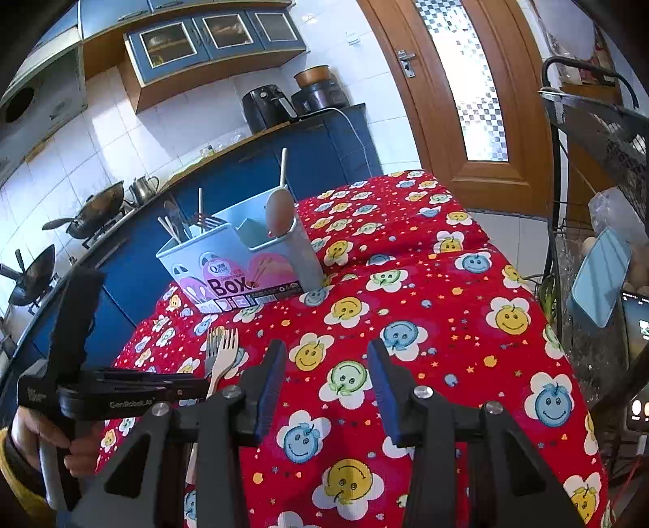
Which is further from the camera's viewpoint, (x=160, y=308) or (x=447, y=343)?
(x=160, y=308)

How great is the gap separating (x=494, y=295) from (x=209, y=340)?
0.983ft

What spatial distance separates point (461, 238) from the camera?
0.255m

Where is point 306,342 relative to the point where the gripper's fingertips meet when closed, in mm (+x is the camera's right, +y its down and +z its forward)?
(-17, 16, 82)

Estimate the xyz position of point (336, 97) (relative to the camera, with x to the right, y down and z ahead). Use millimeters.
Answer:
(69, -1101, 1185)

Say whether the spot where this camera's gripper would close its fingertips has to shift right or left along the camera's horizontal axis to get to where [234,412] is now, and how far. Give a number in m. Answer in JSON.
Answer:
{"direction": "left", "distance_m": 0.030}

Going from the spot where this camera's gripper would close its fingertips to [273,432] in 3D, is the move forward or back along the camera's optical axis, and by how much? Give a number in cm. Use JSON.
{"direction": "forward", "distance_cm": 2.2}

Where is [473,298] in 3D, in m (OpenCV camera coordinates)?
(0.120, 0.013, 0.176)

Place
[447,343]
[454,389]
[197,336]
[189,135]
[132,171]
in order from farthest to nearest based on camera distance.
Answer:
1. [189,135]
2. [132,171]
3. [197,336]
4. [447,343]
5. [454,389]

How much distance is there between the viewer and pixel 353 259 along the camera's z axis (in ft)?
0.998

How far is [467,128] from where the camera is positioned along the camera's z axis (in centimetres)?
100.6

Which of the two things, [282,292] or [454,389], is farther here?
[282,292]

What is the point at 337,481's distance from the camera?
0.110 m

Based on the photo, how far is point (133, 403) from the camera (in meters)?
0.108

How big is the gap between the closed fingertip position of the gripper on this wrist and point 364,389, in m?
0.051

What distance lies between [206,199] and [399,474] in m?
0.932

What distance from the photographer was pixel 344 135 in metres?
1.237

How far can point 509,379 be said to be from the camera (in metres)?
0.115

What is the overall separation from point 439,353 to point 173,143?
58.53 inches

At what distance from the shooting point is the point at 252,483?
0.396 feet

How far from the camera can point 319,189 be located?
1182 mm

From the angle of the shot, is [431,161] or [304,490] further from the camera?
[431,161]

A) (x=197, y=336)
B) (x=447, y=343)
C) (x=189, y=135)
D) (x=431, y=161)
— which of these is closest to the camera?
(x=447, y=343)

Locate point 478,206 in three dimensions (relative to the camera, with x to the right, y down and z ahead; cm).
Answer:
(92.8, -45.9, 125.8)

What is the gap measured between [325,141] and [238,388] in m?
1.312

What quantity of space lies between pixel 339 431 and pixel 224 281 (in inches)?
8.28

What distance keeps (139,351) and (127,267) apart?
492 millimetres
